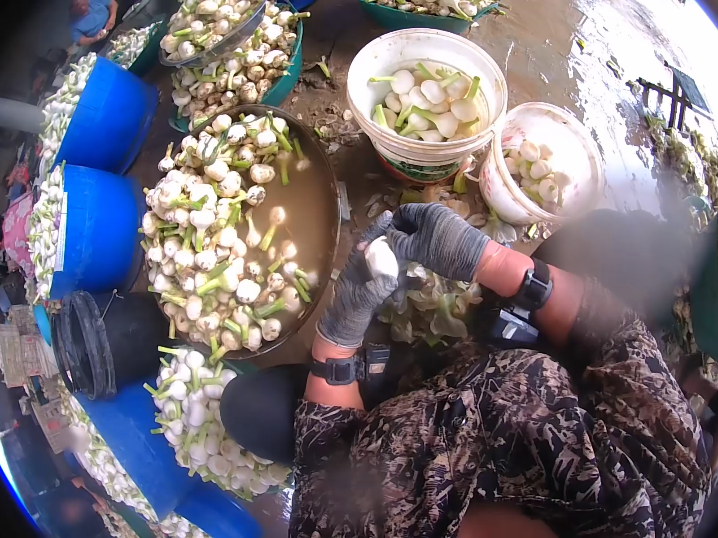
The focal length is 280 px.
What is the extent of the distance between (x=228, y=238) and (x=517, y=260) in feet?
1.826

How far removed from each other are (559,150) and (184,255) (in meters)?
0.885

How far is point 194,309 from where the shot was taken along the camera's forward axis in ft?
1.800

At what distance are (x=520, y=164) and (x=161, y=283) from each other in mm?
971

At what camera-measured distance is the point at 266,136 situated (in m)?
0.528

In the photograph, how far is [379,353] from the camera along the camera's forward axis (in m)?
0.343

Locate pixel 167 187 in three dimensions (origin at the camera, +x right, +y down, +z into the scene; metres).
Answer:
(-0.387, -0.165, 0.440)

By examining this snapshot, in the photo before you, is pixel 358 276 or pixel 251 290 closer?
pixel 358 276

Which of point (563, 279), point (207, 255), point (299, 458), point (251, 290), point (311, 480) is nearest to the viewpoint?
point (563, 279)

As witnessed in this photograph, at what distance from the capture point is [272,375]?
39.3 cm

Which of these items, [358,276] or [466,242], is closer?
[466,242]

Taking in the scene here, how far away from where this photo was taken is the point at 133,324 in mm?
676

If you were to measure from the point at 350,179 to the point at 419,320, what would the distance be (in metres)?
0.419

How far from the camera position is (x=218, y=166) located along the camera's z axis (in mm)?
502

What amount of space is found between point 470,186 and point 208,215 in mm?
639

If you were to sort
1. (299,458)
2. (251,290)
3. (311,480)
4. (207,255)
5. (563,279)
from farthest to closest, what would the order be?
1. (251,290)
2. (207,255)
3. (299,458)
4. (311,480)
5. (563,279)

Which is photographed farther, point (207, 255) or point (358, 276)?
point (207, 255)

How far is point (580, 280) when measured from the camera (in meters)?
0.233

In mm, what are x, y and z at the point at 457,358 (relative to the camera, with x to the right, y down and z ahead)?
(136, 125, 354)

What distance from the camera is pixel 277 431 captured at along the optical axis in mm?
349

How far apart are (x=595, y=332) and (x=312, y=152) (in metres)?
0.587

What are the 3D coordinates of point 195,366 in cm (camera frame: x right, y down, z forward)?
(-43.0, 25.1, 59.8)

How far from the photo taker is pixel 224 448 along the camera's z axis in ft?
1.795
